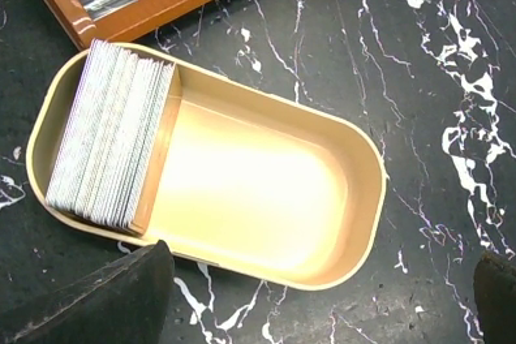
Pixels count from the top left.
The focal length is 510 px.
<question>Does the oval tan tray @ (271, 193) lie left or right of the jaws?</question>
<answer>left</answer>
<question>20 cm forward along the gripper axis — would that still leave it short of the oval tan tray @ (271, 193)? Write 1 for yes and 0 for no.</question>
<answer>0</answer>
